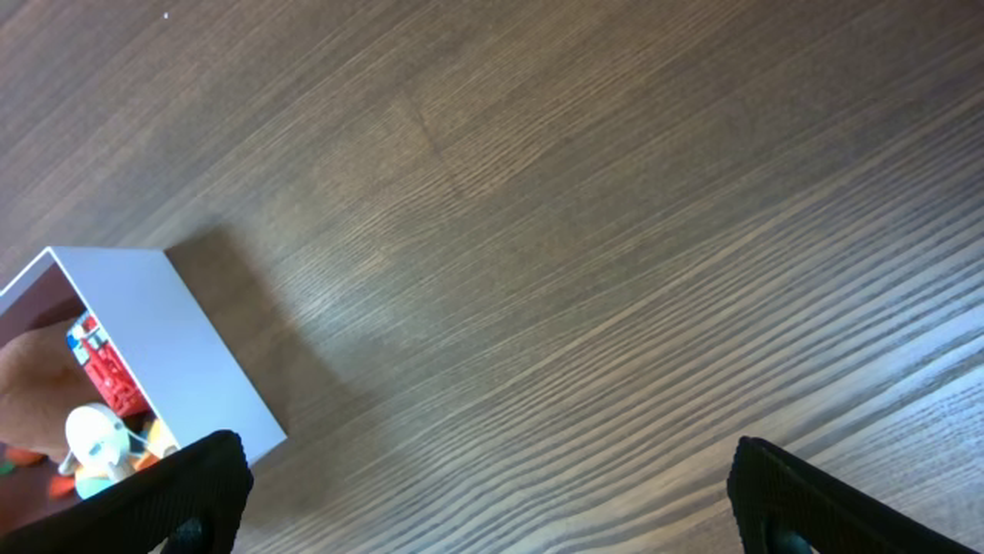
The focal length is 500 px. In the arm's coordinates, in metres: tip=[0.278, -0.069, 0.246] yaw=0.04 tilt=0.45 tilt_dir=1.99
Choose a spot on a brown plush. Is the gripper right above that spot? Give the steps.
Brown plush: at (46, 385)
Going straight down, the gripper lands at: (554, 320)
Offset right in the picture ~ -0.354 m
Offset up in the picture ~ -0.047 m
Picture right, in the arm's axes = (cos(yaw), sin(yaw)) = (cos(0.04), sin(0.04)) = (0.999, 0.040)
Picture up, in the arm's axes = (-sin(yaw), cos(yaw)) = (-0.040, 0.999)
Move = offset right * picture right + offset up * picture up = -0.354 * (0.999, 0.040) + (-0.047) * (-0.040, 0.999) = (-0.352, -0.061) m
New position = tip + move = (0.278, -0.069) + (-0.352, -0.061) = (-0.074, -0.130) m
Distance to move = sqrt((-0.352)**2 + (-0.061)**2) = 0.357 m
Lined up (within 0.02 m)? 0.357 >= 0.02, so no
